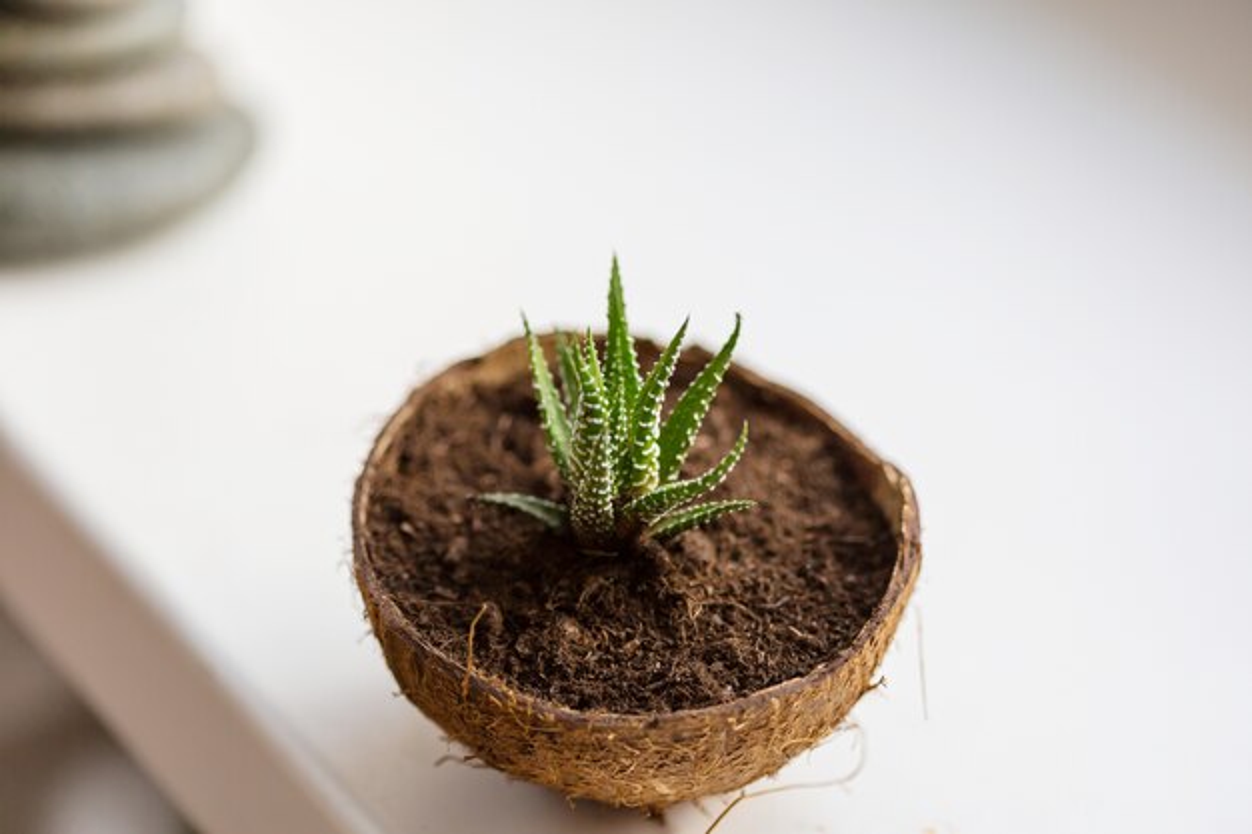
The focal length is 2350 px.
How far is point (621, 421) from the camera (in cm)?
47.9
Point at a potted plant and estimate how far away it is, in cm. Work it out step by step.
Location: (629, 563)
Opposite edges: (353, 515), (901, 611)
Span in the image = sqrt((901 - 353)^2 + (611 - 515)^2) = 556 px
Physical span ≈ 11.6 cm
Distance = focal length * physical span / span in the image = 2350 * 11.6 / 556 = 49.0 cm
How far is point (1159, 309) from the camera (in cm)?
64.2
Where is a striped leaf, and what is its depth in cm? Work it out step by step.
Location: (593, 461)
Opposite edges: (589, 333), (593, 549)
Span in the image = sqrt((593 - 589)^2 + (549 - 333)^2) = 216 px
Physical span ≈ 4.4 cm
Distance = focal length * physical span / span in the image = 2350 * 4.4 / 216 = 47.9 cm
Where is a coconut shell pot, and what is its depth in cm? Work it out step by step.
Location: (597, 733)
Opposite edges: (357, 581), (877, 665)
Span in the image = sqrt((877 - 357)^2 + (665 - 581)^2) = 527 px
Physical span ≈ 10.5 cm
Distance = focal length * physical span / span in the image = 2350 * 10.5 / 527 = 46.8 cm
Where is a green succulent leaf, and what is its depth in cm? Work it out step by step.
Location: (623, 437)
Opposite edges: (615, 257), (635, 533)
Span in the image = sqrt((635 - 615)^2 + (533 - 257)^2) = 277 px
Physical span ≈ 5.7 cm
Distance = focal length * physical span / span in the image = 2350 * 5.7 / 277 = 48.4 cm
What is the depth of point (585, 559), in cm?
50.1
